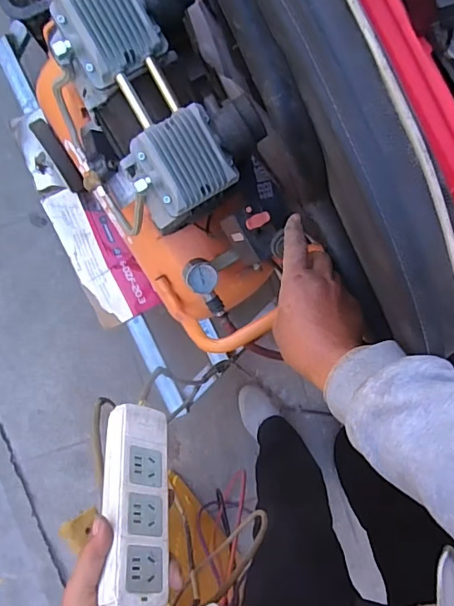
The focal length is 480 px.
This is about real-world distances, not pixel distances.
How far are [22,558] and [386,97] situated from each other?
1324mm

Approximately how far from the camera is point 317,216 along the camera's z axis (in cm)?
45.9

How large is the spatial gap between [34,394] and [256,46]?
1.032m

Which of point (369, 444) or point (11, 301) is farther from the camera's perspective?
point (11, 301)

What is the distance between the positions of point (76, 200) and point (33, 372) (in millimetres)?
443

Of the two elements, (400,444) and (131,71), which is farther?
(131,71)

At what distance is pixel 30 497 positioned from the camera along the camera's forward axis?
116.1 centimetres

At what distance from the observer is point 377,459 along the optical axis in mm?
321

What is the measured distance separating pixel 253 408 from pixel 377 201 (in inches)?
36.12

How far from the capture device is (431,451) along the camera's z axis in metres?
0.279

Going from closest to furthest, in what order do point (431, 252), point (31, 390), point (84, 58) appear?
point (431, 252) < point (84, 58) < point (31, 390)

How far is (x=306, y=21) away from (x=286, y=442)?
85.6 centimetres

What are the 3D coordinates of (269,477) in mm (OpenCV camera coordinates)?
(96, 397, 1037)

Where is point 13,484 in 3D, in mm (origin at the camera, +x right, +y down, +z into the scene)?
(-539, 463, 1159)

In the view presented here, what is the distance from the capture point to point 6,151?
3.837 feet

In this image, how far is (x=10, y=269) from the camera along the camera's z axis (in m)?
1.171

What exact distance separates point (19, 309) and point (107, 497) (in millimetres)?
888

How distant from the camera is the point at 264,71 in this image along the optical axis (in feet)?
1.129

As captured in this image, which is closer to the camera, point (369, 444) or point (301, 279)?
point (369, 444)

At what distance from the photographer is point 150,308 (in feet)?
3.288

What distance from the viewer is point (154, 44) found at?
0.558m

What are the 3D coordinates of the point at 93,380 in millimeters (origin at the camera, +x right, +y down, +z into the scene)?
(-333, 201, 1169)

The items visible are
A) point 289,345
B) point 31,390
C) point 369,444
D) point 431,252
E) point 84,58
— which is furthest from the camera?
point 31,390
